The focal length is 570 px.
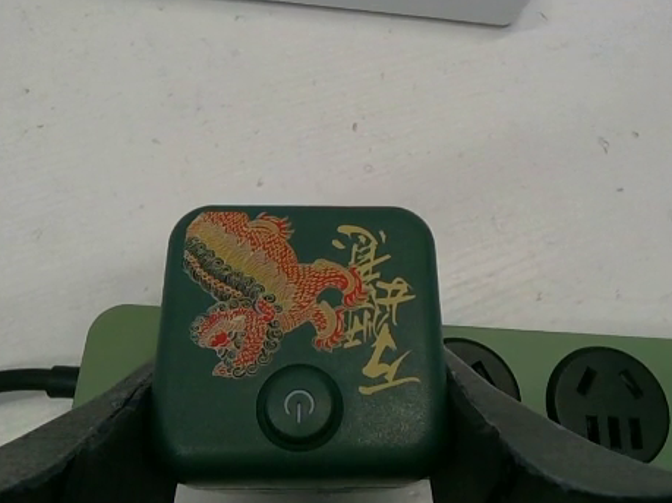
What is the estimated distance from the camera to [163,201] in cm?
21.2

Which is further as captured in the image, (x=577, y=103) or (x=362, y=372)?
(x=577, y=103)

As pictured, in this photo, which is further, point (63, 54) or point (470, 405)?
point (63, 54)

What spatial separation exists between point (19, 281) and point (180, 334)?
0.121 metres

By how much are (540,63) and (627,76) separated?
3.8cm

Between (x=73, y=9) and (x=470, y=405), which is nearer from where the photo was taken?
(x=470, y=405)

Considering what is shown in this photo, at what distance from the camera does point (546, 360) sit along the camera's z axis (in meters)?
0.170

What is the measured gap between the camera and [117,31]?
23.5 cm

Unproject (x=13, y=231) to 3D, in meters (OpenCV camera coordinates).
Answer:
(-0.116, -0.007, 0.206)

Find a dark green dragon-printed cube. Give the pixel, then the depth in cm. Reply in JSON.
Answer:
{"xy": [295, 293], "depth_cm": 11.4}

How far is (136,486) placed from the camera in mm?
103

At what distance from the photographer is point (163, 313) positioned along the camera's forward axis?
11.3 centimetres

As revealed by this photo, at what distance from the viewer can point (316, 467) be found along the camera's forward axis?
102 millimetres

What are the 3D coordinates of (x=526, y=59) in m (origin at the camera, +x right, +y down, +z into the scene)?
(0.081, -0.081, 0.241)

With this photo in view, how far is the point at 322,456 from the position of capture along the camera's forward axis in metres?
0.102

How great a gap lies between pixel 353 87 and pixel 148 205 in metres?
0.093

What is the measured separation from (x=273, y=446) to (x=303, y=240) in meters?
0.042

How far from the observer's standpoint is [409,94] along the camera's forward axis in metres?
0.232
